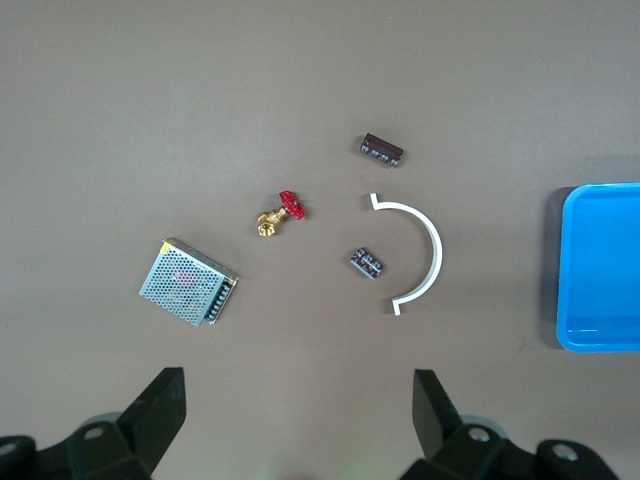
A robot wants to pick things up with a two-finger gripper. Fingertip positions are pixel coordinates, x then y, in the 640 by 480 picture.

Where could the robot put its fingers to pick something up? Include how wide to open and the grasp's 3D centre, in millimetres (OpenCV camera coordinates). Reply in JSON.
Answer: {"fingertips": [[283, 211], [303, 197]], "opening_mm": 39, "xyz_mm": [-46, -62, 610]}

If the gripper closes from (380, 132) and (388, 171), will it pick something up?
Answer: Yes

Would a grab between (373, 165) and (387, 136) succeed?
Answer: Yes

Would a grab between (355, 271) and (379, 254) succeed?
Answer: Yes

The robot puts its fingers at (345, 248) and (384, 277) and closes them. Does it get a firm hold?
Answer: Yes

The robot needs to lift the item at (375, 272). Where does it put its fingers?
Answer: [[356, 273], [376, 249]]

